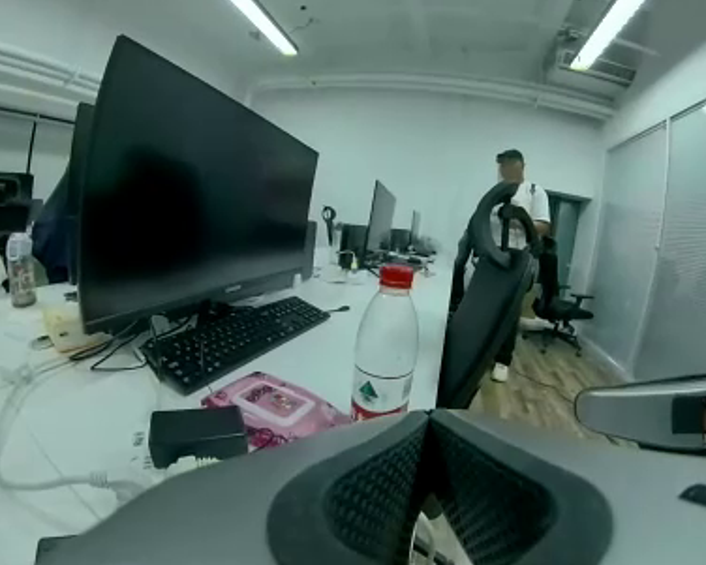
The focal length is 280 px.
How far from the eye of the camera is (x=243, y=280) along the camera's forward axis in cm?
61.4

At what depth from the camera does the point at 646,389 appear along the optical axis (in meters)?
0.084

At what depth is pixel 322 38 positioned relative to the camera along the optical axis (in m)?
2.767

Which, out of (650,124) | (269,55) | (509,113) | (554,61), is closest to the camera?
(650,124)

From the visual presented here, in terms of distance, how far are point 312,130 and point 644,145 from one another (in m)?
3.662

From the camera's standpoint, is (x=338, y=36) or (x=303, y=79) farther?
(x=303, y=79)

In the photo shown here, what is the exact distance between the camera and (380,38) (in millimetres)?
2650

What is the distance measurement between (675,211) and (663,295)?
671mm

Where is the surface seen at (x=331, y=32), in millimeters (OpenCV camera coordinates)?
(-389, -2816, 2654)

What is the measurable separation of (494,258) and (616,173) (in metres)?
3.166

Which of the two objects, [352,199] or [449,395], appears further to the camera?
[352,199]

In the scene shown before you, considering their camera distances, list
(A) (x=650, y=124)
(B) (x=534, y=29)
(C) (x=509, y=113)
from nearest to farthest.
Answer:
(A) (x=650, y=124) < (B) (x=534, y=29) < (C) (x=509, y=113)

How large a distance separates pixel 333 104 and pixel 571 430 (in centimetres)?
401.7

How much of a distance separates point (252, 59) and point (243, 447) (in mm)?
4369

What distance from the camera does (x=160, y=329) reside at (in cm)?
55.3

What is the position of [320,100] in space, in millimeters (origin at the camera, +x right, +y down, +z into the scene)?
(-499, -2289, 3291)

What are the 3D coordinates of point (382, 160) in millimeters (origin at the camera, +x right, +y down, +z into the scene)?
(305, -1445, 3192)

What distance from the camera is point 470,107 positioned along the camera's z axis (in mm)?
2803

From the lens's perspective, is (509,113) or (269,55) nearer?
(509,113)

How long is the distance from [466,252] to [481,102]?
1879 mm

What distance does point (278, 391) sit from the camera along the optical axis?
372 mm

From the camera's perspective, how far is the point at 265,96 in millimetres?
3472

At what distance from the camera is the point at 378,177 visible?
3233 mm
